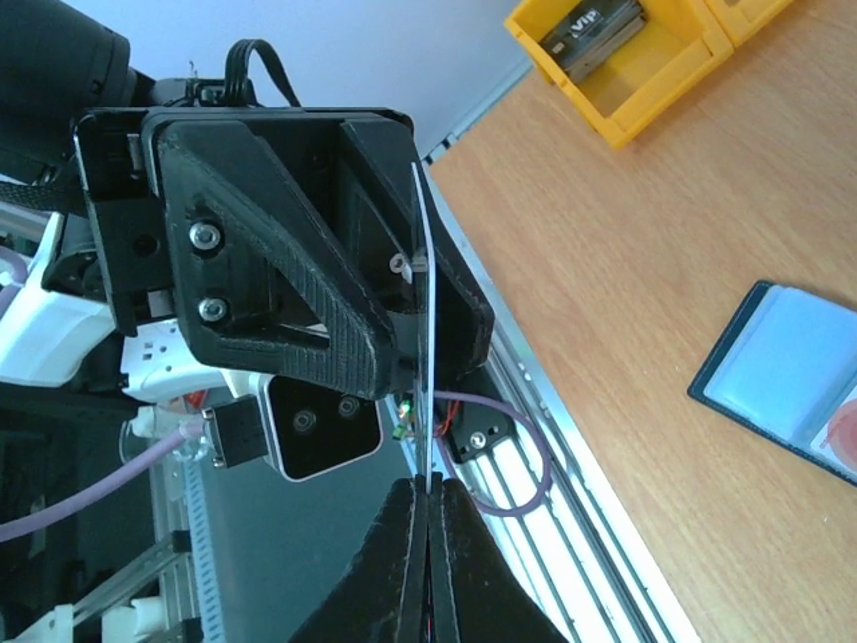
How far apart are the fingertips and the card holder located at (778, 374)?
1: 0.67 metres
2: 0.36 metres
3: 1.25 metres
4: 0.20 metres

2

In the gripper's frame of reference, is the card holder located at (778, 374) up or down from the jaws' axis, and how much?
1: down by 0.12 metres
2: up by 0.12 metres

1

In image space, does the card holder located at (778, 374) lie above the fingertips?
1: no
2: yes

2

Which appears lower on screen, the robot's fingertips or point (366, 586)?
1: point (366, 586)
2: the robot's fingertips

1

